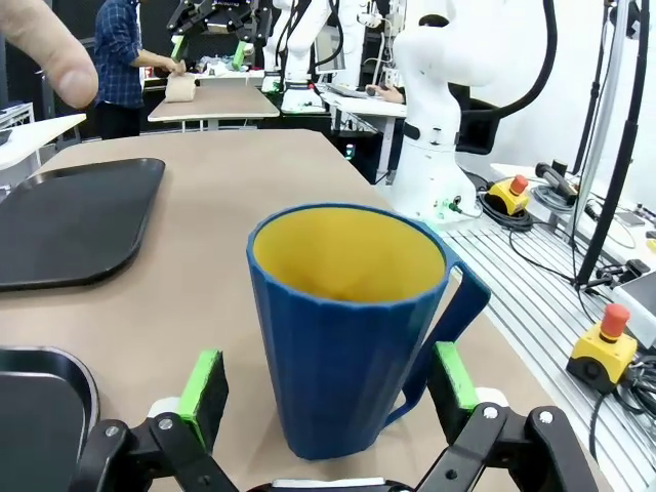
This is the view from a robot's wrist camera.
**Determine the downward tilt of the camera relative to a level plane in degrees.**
about 30 degrees

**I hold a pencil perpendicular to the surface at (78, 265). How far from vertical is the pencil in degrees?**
about 1 degree

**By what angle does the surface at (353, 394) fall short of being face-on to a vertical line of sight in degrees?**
about 84 degrees

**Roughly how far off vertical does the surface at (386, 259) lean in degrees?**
about 6 degrees

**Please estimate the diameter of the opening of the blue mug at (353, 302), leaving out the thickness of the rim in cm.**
about 6.9 centimeters

